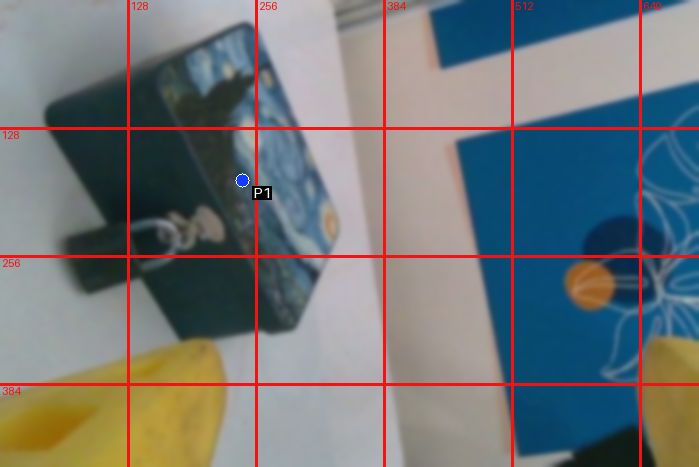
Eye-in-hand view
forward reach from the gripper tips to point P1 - 21.1 centimetres
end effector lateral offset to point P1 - left by 10.7 centimetres
